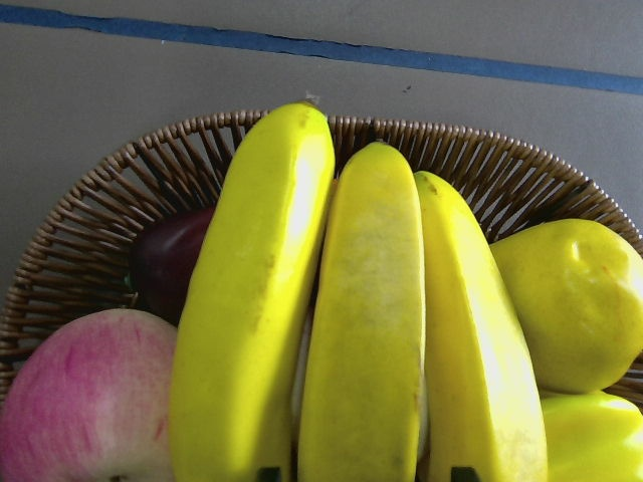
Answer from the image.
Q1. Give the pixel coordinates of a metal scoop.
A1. Not in this picture.

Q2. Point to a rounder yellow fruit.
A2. 568,302

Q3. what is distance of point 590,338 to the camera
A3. 178 mm.

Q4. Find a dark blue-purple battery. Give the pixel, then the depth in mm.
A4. Dark blue-purple battery not visible.

